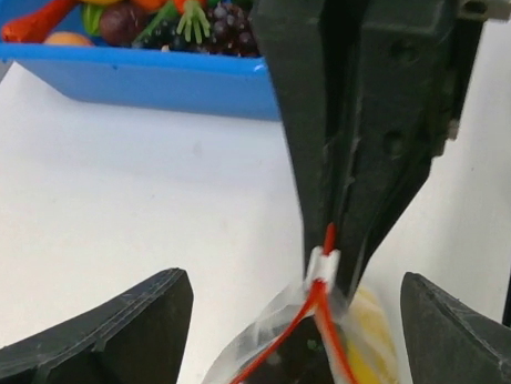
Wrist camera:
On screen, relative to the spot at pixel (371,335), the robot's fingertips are higher.
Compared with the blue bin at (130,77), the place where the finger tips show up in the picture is lower.
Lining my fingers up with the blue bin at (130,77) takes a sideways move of 0.186 m to the left.
